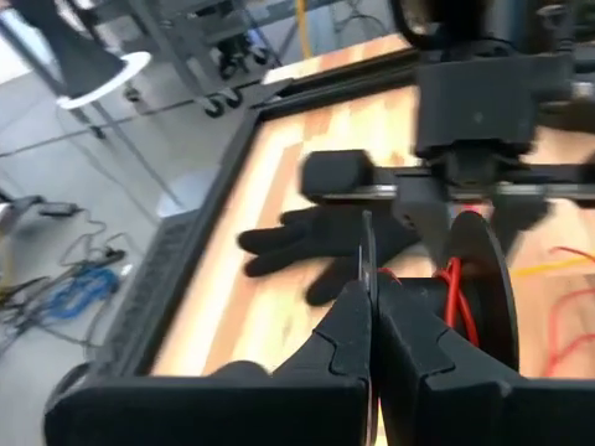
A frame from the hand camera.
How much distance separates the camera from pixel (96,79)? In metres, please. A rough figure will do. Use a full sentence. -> Pixel (96,79) lies at roughly 1.60 metres from the camera.
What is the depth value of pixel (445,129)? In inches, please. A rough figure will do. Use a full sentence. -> The camera is separated from pixel (445,129) by 7 inches.
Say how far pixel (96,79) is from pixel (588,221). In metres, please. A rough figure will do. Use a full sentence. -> As the crow flies, pixel (96,79) to pixel (588,221) is 1.73 metres.
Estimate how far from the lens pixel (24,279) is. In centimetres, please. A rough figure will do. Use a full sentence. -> Relative to the camera, pixel (24,279) sits at a depth of 215 centimetres.
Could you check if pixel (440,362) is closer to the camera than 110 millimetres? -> Yep.
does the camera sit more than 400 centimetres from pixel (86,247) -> Nope.
